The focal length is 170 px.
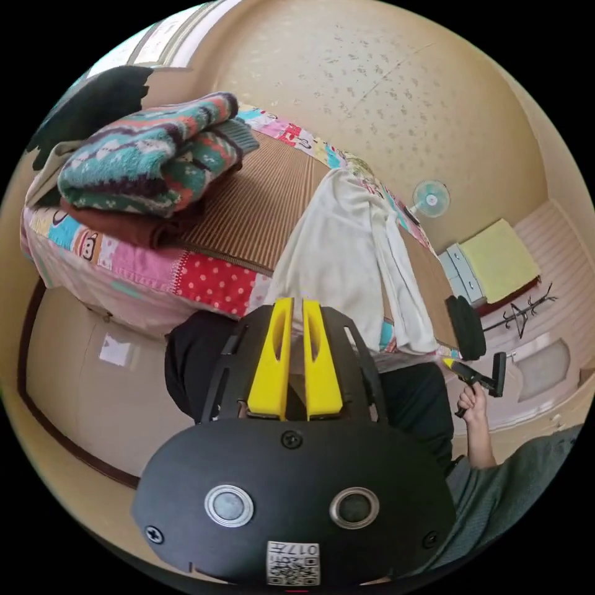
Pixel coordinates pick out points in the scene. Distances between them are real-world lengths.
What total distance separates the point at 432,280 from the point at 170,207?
125.1 cm

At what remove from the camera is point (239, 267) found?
276mm

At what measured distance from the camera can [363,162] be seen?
1.177 m

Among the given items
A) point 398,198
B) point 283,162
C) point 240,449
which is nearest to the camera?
point 240,449

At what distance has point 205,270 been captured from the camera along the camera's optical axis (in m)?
0.251

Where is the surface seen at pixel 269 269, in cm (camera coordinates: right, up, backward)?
(-5.4, 6.1, -30.2)

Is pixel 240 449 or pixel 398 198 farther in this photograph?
pixel 398 198

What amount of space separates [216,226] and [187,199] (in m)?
0.081

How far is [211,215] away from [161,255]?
0.127m

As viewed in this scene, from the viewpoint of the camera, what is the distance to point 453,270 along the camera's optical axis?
1.824 meters

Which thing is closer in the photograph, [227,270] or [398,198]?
[227,270]

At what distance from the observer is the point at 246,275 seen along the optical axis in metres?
0.279

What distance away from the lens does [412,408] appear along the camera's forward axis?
44.5 centimetres

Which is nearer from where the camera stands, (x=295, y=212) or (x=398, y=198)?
(x=295, y=212)

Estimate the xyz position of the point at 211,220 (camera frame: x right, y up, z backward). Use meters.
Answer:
(-0.169, 0.159, -0.287)

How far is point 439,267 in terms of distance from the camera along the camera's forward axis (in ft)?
3.804

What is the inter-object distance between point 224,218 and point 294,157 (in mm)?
622

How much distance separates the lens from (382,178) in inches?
54.69

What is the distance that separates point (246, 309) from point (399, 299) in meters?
0.469

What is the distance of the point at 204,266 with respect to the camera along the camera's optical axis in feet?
0.822

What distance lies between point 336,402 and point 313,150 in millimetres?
1309

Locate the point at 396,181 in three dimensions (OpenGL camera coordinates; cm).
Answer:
(100.0, 126.3, -138.5)

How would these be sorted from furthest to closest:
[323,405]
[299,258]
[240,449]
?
[299,258] → [323,405] → [240,449]
